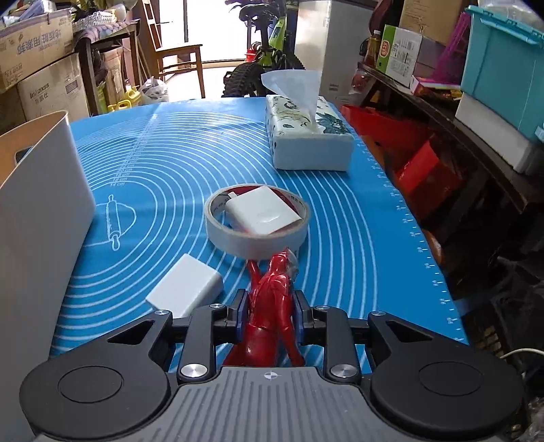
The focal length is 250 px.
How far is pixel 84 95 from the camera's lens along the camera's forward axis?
2.552ft

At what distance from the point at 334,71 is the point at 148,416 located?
144.0cm

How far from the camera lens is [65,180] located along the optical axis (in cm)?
15.8

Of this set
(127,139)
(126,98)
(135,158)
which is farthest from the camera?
(126,98)

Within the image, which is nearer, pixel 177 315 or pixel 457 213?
pixel 177 315

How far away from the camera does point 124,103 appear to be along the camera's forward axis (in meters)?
1.109

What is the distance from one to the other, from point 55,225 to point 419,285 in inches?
12.26

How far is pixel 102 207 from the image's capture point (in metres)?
0.239

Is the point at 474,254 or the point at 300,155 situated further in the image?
the point at 474,254

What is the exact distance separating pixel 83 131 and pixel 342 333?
1.826 feet

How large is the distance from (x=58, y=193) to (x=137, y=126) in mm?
277

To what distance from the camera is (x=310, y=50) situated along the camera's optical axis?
1200 millimetres

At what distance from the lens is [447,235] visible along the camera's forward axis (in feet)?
1.853

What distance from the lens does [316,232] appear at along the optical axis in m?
0.230

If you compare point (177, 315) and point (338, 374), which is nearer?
point (338, 374)

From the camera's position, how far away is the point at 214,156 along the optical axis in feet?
0.999

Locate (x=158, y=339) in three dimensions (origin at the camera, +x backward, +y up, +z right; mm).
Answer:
(-70, -32, -36)

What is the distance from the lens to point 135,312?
168 millimetres

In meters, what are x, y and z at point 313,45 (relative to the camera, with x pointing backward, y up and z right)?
(-1.144, 1.122, 0.248)

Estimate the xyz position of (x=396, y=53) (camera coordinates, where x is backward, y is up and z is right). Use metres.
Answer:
(-0.657, 0.677, 0.455)

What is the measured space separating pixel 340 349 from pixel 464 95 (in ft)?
2.546

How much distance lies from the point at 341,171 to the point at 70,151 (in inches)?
11.56

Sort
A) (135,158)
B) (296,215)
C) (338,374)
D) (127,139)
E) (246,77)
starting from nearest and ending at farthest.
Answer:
(338,374) < (296,215) < (135,158) < (127,139) < (246,77)
